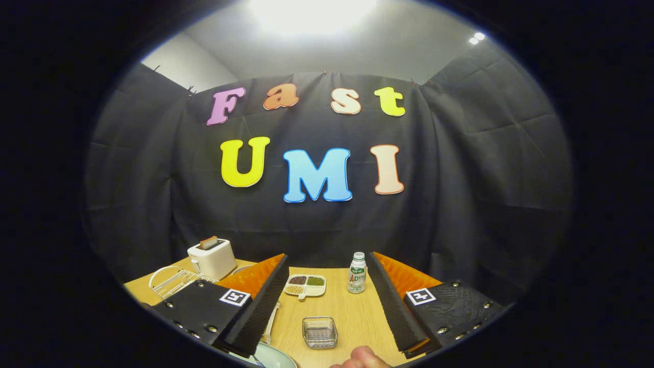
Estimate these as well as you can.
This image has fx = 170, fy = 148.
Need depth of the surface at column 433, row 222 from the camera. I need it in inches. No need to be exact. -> I'd estimate 32 in.
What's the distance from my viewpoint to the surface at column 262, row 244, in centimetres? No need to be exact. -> The depth is 80 cm.
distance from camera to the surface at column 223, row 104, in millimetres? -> I'd say 770 mm.
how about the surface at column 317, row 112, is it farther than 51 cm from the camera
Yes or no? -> Yes.
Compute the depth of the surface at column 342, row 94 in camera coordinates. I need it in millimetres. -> Around 837 mm.
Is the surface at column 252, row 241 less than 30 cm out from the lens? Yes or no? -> No.
